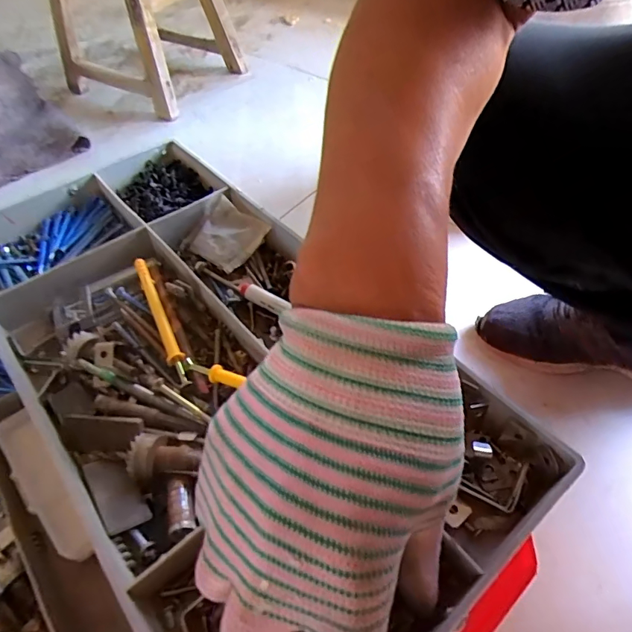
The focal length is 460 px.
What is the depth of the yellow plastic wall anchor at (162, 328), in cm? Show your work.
Endpoints: (141, 258), (185, 384)
Actual size: about 9.2 cm
Size in pixels = sqrt((185 - 141)^2 + (384 - 258)^2) = 133 px
Depth = focal length * actual size / size in pixels = 460 * 9.2 / 133 = 31.8 cm
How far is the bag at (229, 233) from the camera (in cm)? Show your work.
Endpoints: (244, 212), (209, 262)
Actual size: about 4.9 cm
Size in pixels = sqrt((244 - 209)^2 + (262 - 212)^2) = 61 px
Depth = focal length * actual size / size in pixels = 460 * 4.9 / 61 = 37.0 cm
